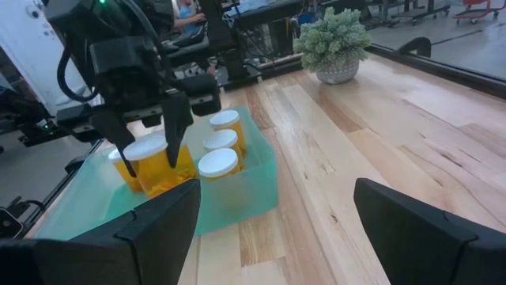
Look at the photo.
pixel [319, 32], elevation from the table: 11.6 cm
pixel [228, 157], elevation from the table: 7.2 cm
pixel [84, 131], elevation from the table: 12.4 cm
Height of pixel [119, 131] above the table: 12.1 cm
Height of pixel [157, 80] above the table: 15.7 cm
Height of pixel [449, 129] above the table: 0.0 cm
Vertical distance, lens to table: 21.7 cm
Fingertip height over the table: 14.4 cm
